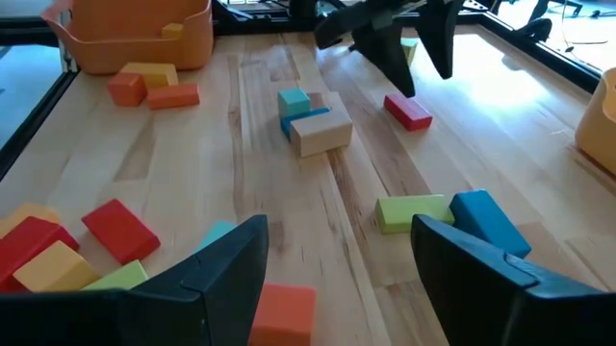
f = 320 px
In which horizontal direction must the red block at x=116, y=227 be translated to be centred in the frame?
right
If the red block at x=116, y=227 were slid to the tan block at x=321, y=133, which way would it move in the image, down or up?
up
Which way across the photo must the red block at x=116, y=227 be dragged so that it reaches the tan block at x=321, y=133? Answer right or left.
right
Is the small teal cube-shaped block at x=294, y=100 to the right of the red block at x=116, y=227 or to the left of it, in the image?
right
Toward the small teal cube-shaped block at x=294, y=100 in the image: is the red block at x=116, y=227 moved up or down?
up
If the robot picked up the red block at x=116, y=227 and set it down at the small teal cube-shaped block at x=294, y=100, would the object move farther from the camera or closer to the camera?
farther
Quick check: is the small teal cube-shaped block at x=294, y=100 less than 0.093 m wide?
yes
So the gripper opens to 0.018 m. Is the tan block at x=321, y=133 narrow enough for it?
no
